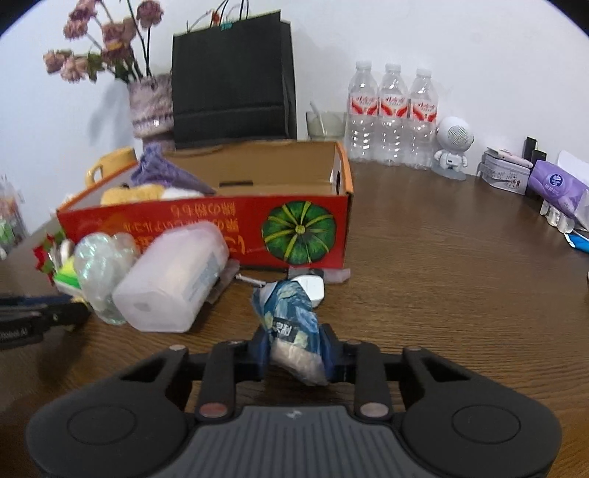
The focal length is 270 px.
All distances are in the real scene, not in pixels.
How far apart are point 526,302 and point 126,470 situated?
29.7 centimetres

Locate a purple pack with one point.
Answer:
[560, 187]

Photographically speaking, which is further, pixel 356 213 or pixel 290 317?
pixel 356 213

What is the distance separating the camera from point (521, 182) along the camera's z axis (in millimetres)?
436

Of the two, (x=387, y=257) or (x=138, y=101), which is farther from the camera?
(x=138, y=101)

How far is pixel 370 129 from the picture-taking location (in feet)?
1.650

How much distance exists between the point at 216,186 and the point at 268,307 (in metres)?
0.358

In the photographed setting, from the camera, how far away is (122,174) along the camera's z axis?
34.7 cm

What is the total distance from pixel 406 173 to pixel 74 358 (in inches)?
22.75

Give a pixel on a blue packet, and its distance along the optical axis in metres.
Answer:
(288, 313), 0.128 metres

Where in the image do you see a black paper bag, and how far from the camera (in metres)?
(232,80), 0.436 metres

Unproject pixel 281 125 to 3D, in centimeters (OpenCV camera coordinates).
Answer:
(-2.8, -26.4, 47.1)

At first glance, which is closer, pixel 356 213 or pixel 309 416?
pixel 309 416

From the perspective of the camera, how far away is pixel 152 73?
0.534 metres

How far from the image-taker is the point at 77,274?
173 millimetres

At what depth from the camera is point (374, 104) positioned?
1.529ft

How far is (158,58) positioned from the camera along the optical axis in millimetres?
505

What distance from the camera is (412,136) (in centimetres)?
49.0

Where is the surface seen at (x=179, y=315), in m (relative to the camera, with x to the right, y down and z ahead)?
(-0.074, 0.032, 0.162)

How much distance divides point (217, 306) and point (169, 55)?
0.701 metres
